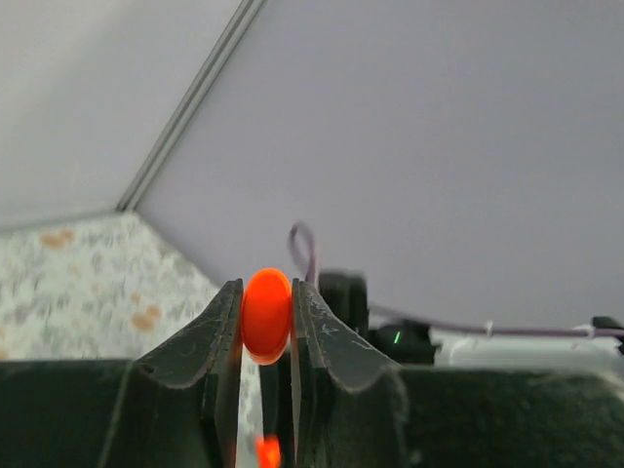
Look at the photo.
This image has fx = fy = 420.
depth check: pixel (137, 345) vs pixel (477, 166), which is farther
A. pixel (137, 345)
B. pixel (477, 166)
B
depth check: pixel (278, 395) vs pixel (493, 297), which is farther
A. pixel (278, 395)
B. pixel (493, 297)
B
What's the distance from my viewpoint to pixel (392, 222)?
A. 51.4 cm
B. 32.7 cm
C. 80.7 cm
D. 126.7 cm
C
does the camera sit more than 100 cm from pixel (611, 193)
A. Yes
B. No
B
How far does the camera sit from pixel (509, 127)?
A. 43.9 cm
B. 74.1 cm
B
